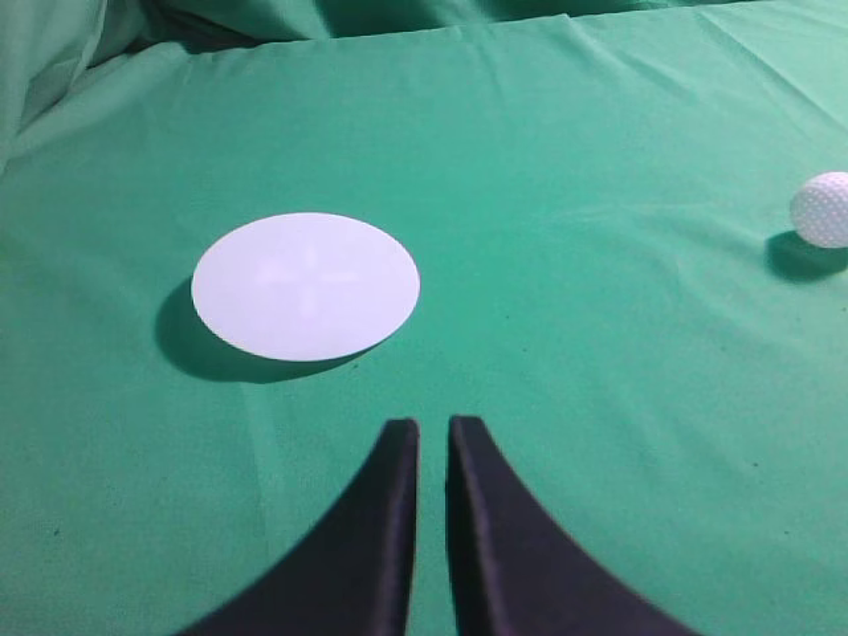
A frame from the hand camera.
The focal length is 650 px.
(1) What forward advance puts the fingertips level with the white plate @ (305, 286)?
Solution: about 22.4 centimetres
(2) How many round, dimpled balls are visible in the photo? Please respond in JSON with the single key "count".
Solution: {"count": 1}
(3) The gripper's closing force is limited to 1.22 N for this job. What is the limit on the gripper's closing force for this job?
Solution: 1.22 N
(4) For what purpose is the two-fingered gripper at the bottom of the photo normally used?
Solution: It is normally used to grasp and hold objects.
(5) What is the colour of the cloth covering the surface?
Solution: Green
(6) Q: lateral offset of the white plate @ (305, 286) from the end effector's fingertips.
Solution: left: 6.7 centimetres
